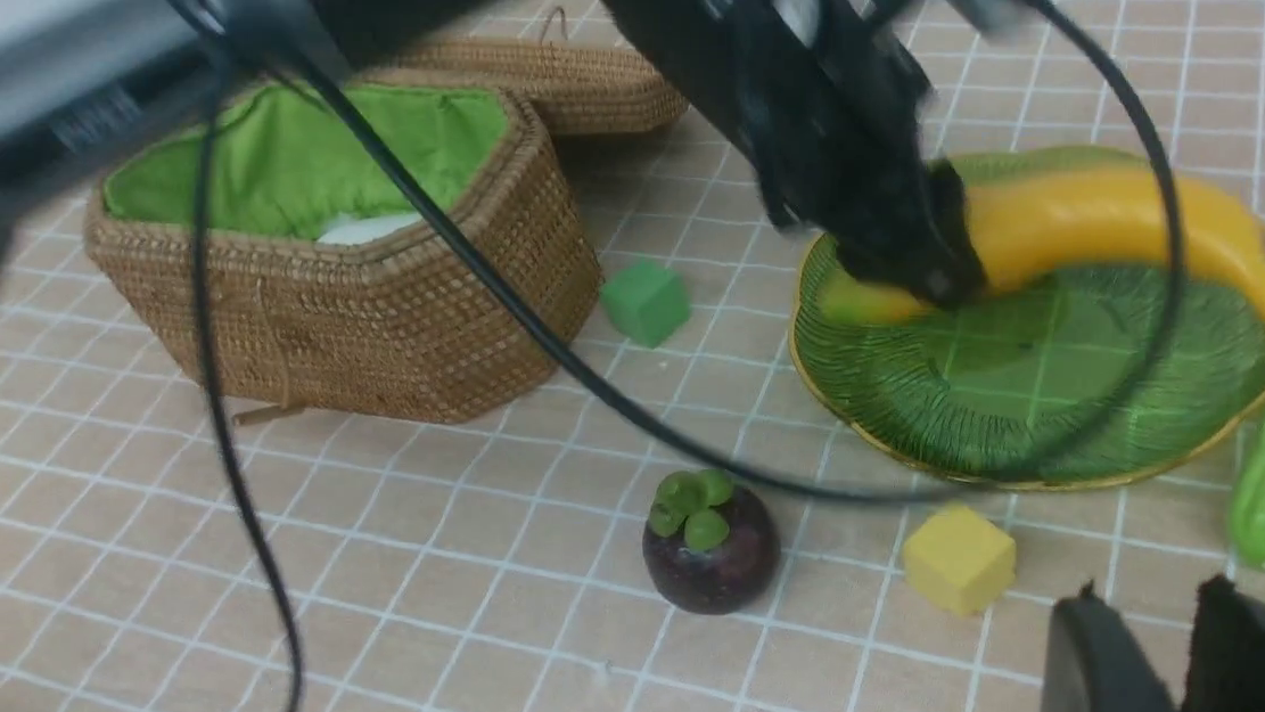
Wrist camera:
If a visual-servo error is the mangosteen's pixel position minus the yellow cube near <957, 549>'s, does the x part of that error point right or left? left
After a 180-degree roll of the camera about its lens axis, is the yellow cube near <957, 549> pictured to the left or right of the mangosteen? left
